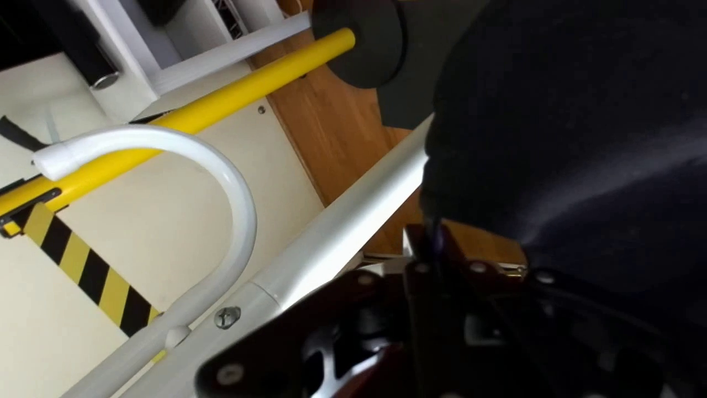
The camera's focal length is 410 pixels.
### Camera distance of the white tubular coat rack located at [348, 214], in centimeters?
29.4 centimeters.

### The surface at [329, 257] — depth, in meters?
0.268 meters.

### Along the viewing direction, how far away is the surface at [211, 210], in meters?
1.648 meters.

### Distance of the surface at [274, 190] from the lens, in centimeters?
187.6 centimeters.

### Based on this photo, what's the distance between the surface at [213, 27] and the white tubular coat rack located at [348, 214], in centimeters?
124.3 centimeters.

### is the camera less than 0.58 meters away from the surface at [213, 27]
No.

